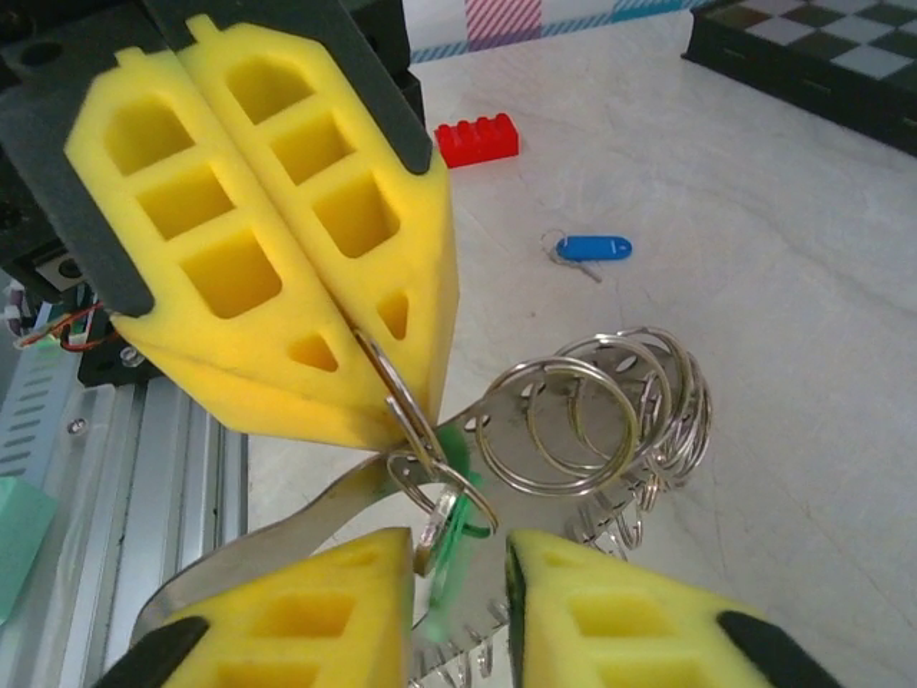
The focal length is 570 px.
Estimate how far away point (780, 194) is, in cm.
39.3
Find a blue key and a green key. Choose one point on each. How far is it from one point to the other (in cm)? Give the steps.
Blue key: at (591, 248), depth ≈ 36.9 cm
Green key: at (456, 528), depth ≈ 8.9 cm
Offset in the image plane ≈ 12.9 cm
Depth offset = 36.9 - 8.9 = 28.0 cm
Distance = √(offset in the image plane² + depth offset²) = √(12.9² + 28.0²) = 30.8 cm
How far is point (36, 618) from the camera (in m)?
0.255
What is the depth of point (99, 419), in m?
0.324
